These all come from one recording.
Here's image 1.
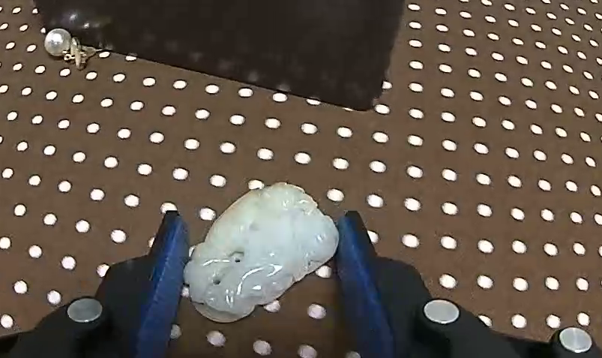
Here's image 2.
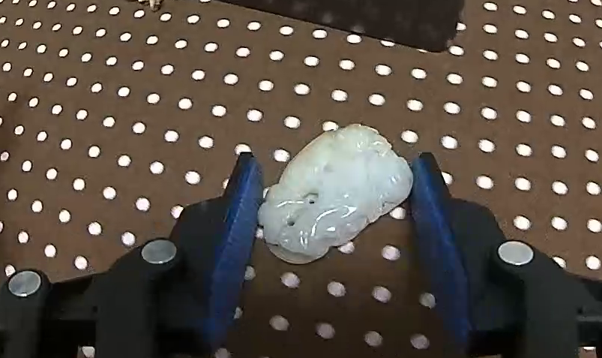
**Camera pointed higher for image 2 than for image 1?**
no

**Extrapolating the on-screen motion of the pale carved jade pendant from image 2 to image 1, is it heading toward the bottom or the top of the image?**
the bottom

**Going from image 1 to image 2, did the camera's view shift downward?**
yes

